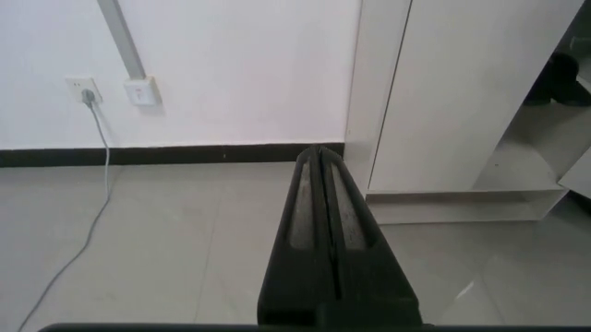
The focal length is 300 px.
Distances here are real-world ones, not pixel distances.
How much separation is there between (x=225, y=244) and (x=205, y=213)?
10.7cm

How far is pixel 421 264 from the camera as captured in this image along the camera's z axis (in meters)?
0.664

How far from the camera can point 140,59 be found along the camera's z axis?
66.5 cm

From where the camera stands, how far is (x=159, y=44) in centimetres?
64.6

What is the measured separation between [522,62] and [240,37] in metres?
0.509

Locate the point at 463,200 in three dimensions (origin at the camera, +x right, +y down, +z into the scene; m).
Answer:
(0.427, 0.075, 0.758)

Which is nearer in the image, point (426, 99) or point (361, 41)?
point (426, 99)

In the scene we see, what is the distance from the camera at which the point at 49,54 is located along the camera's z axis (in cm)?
65.3

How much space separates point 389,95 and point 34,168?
0.967m

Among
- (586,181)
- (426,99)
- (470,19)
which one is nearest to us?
(470,19)

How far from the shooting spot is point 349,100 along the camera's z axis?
750mm

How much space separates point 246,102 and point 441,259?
1.916ft

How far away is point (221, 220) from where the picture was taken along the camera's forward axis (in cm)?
73.7

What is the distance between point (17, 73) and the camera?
677 millimetres

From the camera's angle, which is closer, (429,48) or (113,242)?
(429,48)

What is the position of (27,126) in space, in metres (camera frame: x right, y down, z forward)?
(-0.685, -0.113, 0.771)

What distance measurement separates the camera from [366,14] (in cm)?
56.2

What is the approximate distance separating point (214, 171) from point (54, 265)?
16.12 inches

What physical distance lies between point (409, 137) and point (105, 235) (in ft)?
2.308

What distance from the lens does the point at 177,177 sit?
2.717 ft

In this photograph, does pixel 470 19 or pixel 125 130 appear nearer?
pixel 470 19

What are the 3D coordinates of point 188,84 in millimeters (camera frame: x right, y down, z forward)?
(-246, -203, 708)

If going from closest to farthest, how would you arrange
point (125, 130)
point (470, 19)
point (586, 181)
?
point (470, 19)
point (586, 181)
point (125, 130)
